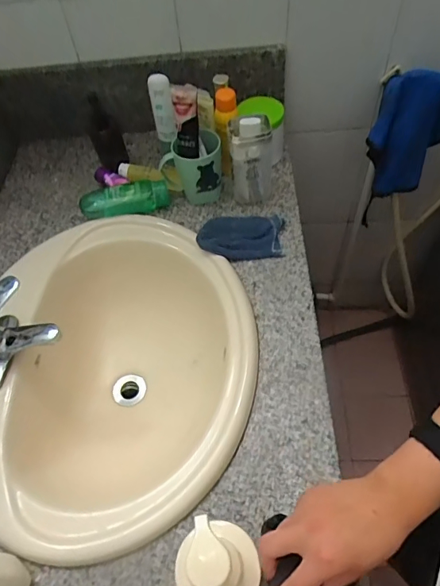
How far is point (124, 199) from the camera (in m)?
0.796
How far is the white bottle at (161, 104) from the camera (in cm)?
78.7
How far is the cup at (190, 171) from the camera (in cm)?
79.3
